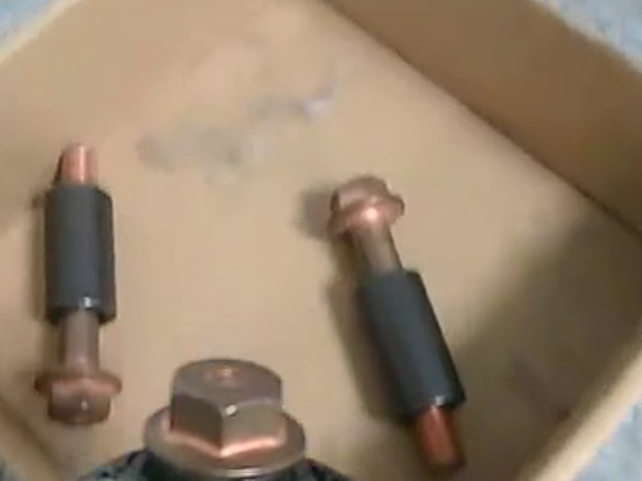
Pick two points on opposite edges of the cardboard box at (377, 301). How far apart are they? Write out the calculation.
Real size ≈ 15.1 cm
Opposite edges: (39, 20), (579, 469)
Apparent size = √((579 - 39)² + (469 - 20)²) = 702 px
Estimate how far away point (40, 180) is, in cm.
23.1
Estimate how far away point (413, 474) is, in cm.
20.6
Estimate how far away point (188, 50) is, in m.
0.243
